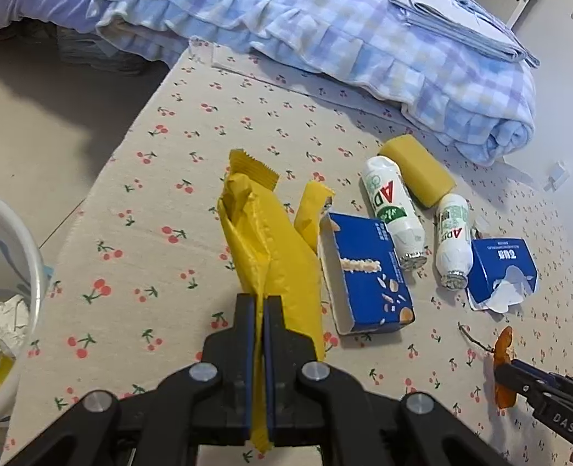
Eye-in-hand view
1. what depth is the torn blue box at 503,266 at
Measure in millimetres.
Roughly 302mm from the viewpoint.
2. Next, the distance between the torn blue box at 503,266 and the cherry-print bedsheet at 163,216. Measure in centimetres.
~32.9cm
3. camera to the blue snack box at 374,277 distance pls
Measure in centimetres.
Around 23.6cm.
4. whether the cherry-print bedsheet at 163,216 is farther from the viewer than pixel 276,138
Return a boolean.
false
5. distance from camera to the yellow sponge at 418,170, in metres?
About 0.342m.
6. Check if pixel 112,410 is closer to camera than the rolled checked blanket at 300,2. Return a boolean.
true
